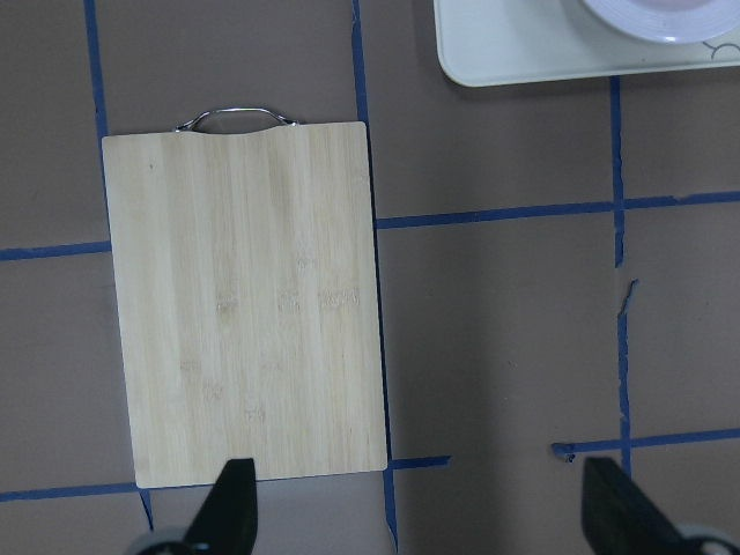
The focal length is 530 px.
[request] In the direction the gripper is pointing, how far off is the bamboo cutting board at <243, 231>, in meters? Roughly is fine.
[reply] 0.35 m.
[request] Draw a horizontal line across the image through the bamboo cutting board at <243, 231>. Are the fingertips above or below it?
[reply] Below.
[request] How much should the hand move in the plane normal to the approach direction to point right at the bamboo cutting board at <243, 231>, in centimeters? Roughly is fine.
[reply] 13 cm left / 7 cm up.
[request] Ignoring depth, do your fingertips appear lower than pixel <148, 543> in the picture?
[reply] No.
